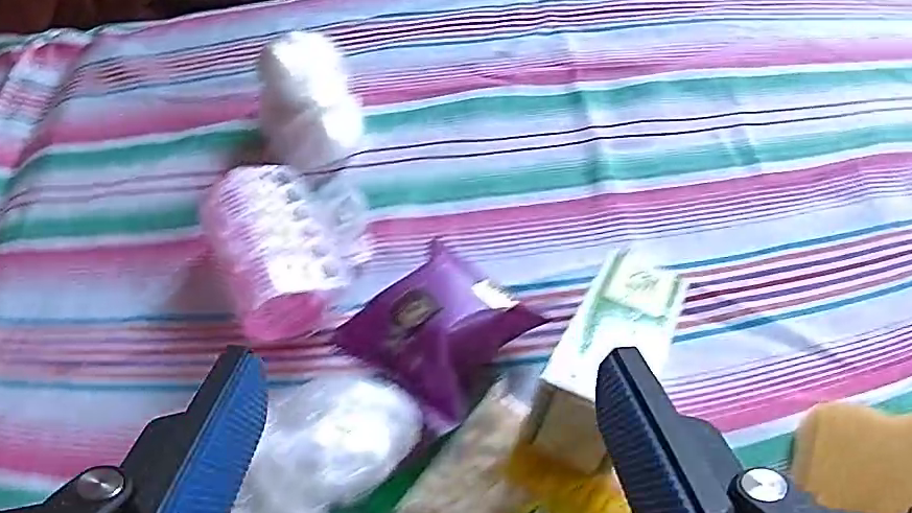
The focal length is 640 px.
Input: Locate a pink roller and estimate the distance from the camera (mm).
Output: (288, 258), 227 millimeters
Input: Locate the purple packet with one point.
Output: (433, 323)
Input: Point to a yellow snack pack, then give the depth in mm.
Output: (528, 510), 173 millimeters
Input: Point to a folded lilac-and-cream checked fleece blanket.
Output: folded lilac-and-cream checked fleece blanket not found
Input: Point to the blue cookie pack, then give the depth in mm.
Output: no blue cookie pack in view
